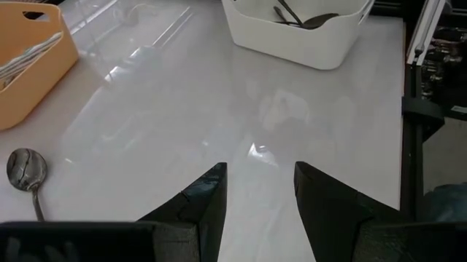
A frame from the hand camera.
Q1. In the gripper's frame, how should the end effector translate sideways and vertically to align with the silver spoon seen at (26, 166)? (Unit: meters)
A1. The gripper should go 0.250 meters left and 0.072 meters down.

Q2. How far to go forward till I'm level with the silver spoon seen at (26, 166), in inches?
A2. About 5.6 inches, forward only.

